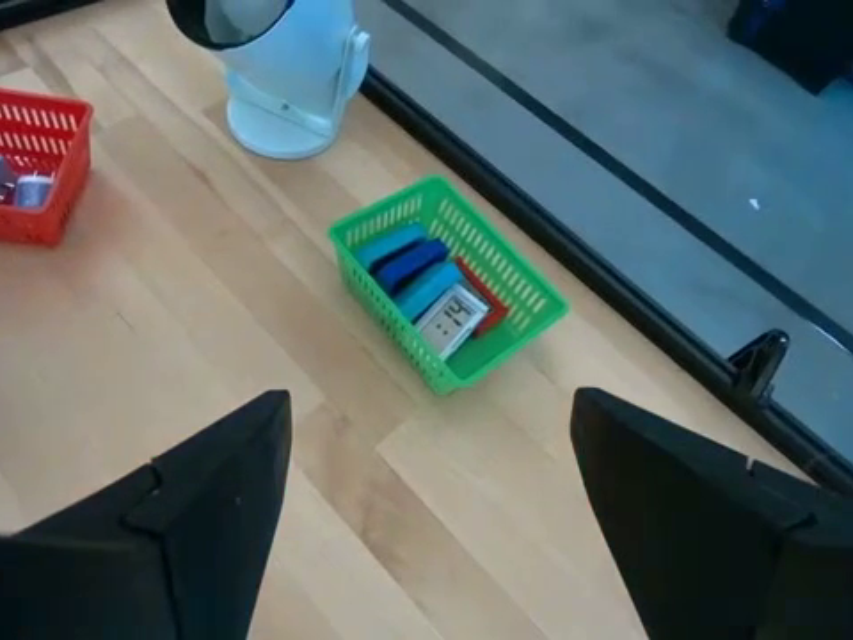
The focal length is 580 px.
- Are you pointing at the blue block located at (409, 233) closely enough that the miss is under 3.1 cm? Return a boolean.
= False
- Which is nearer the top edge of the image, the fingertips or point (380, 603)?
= The fingertips
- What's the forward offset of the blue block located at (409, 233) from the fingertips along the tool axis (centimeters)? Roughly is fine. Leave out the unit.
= 35
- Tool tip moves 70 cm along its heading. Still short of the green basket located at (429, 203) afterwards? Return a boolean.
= False
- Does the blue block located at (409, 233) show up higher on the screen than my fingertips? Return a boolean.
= True
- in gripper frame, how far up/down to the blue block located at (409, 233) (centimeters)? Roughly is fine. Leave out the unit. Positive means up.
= -4
